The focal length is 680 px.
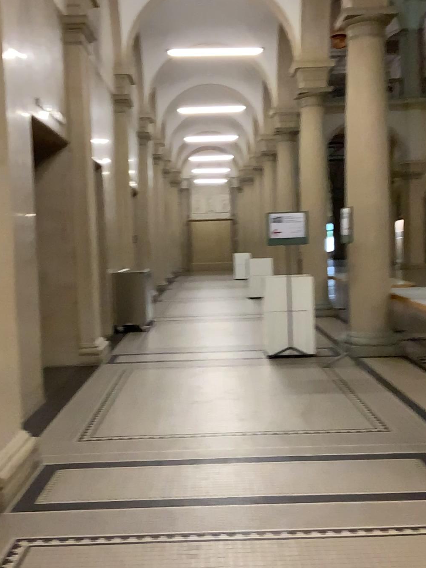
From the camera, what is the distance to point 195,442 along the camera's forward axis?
490cm

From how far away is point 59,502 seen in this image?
389 cm

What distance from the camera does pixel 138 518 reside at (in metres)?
3.64

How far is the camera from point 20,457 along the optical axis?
431cm

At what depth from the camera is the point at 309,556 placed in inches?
124

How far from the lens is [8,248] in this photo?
4.11 metres

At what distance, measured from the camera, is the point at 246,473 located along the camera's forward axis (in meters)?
4.24

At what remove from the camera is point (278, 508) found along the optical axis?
3696 mm

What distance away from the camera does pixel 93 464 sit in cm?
452
